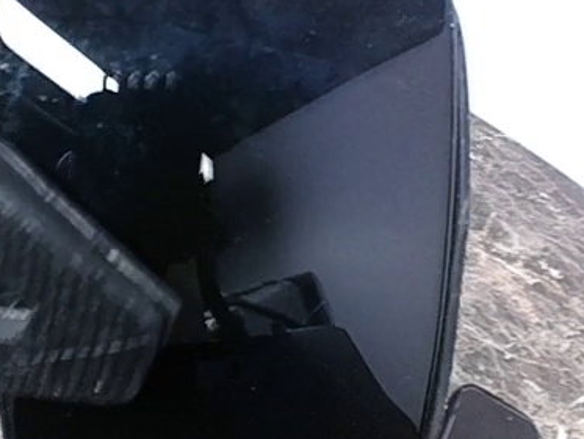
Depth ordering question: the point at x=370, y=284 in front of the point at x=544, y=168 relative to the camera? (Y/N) Y.
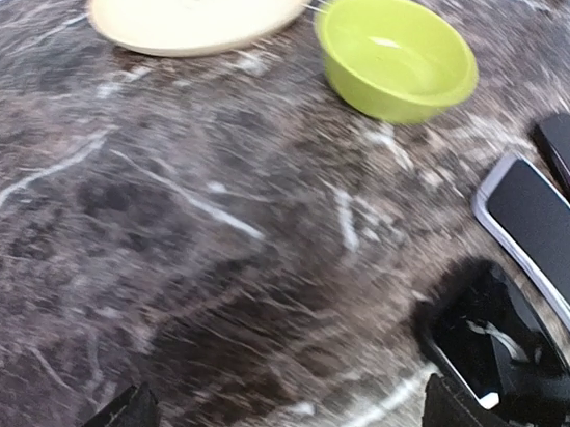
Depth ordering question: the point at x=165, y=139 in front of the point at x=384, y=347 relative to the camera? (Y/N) N.
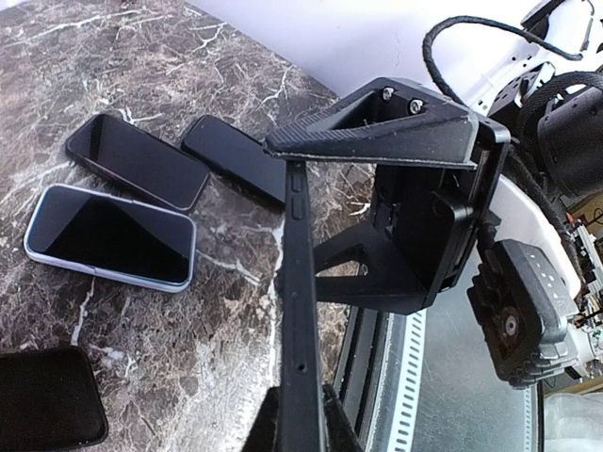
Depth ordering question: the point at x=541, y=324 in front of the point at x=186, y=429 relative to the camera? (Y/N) Y.
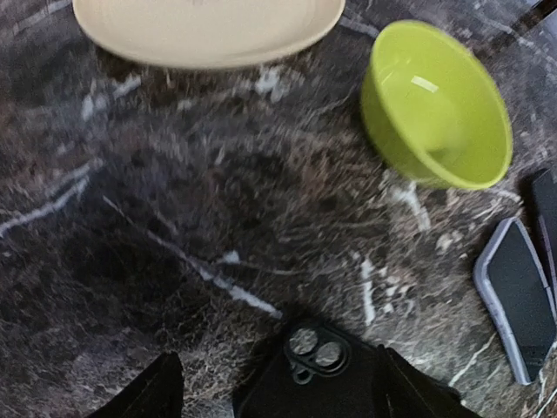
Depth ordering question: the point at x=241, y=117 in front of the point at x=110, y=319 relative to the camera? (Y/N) N.
